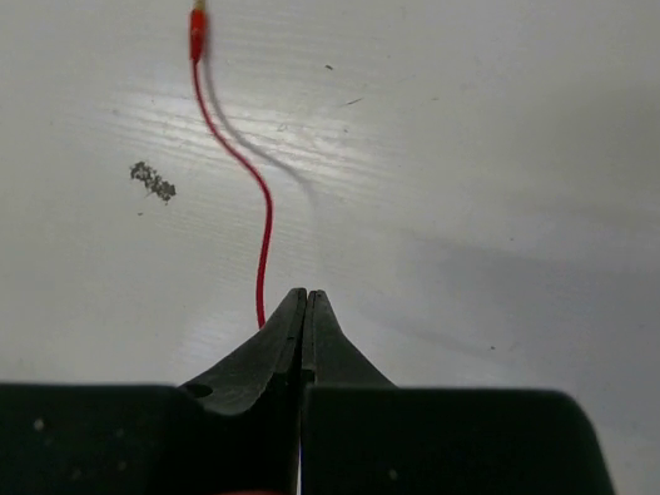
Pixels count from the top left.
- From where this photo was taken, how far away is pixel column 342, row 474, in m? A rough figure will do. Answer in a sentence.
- Pixel column 342, row 474 has a depth from the camera of 0.03 m.
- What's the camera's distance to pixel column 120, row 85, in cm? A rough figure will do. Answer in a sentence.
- In camera coordinates, pixel column 120, row 85 has a depth of 26 cm.
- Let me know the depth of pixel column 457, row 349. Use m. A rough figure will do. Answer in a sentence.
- The z-distance from the camera to pixel column 457, row 349 is 0.25 m.
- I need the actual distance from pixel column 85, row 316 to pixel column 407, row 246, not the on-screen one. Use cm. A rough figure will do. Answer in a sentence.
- Pixel column 85, row 316 and pixel column 407, row 246 sit about 19 cm from each other.
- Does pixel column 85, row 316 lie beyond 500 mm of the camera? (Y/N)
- N
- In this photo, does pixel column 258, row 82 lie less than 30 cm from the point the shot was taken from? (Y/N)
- Y
